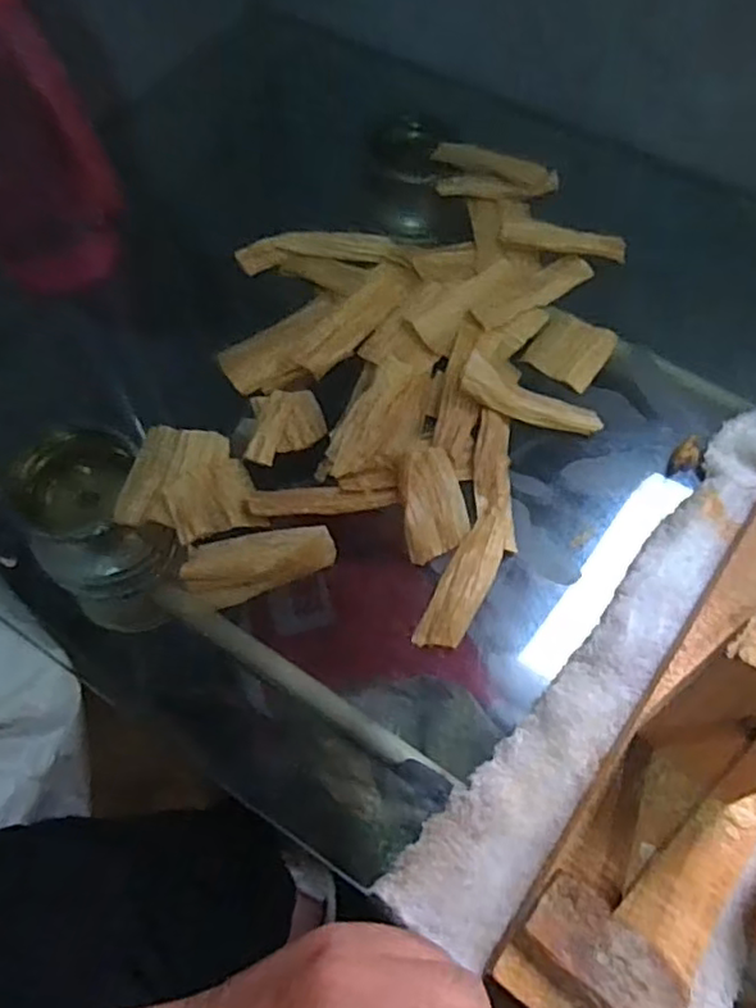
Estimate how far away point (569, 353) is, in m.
0.423
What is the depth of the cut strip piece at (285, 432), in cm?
39.4
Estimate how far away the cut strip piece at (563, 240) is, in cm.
45.9
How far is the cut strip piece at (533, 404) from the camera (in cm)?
39.2
